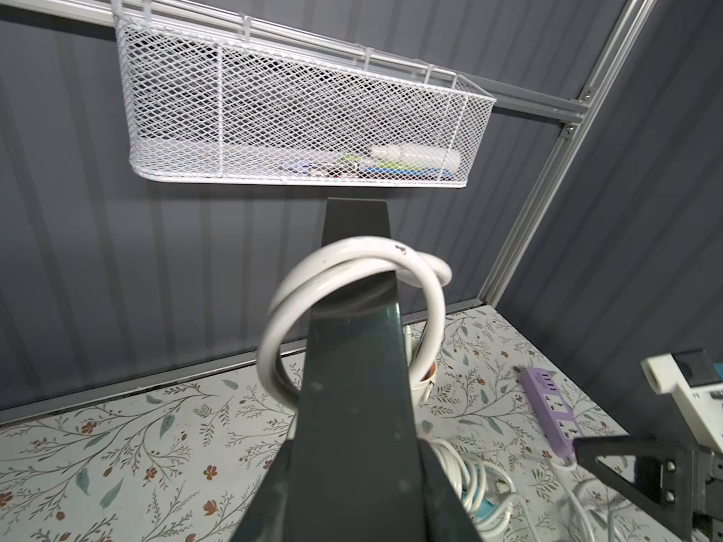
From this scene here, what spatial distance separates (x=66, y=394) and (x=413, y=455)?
2.030 feet

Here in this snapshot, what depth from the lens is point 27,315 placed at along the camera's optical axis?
402 millimetres

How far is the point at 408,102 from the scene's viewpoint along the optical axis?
1.239ft

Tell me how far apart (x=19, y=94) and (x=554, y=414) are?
82.0 cm

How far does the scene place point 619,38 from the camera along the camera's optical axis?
611mm

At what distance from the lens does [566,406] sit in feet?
2.048

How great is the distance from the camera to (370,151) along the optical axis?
41.1cm

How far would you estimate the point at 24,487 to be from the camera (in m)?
0.373

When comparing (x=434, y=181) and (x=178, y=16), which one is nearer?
(x=178, y=16)

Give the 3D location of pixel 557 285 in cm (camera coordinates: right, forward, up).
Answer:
(44.7, 77.9, -3.1)

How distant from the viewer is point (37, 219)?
35.4 cm

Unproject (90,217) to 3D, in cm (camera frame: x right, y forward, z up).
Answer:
(-31.4, 37.7, 5.8)

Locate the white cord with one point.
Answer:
(350, 254)

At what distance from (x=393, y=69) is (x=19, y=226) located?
467 millimetres

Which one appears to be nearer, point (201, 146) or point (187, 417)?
point (201, 146)

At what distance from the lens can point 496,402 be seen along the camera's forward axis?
24.90 inches

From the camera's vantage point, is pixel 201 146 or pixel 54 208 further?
pixel 54 208

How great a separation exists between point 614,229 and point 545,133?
22.4 cm
